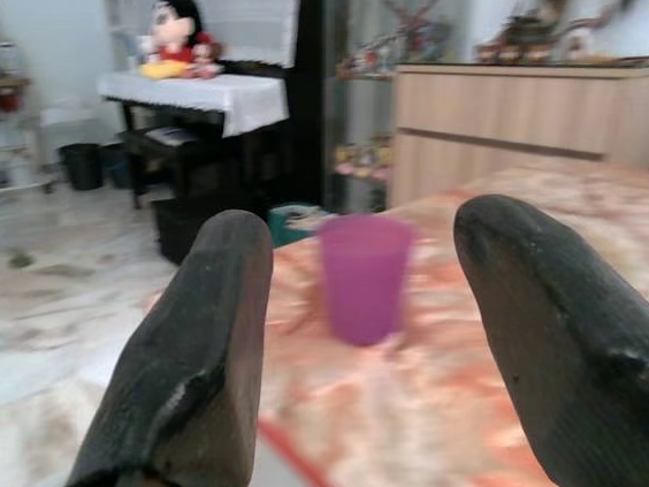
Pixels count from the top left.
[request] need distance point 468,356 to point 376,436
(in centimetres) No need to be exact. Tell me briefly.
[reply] Best guess: 11 centimeters.
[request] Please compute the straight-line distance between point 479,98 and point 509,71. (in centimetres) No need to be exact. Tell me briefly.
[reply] Somewhere around 9 centimeters.
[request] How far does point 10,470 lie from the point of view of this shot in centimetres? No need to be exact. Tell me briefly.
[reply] It's about 106 centimeters away.
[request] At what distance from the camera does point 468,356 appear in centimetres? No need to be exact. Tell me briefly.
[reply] Roughly 33 centimeters.
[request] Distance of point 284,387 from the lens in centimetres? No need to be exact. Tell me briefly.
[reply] It's roughly 29 centimeters from the lens.
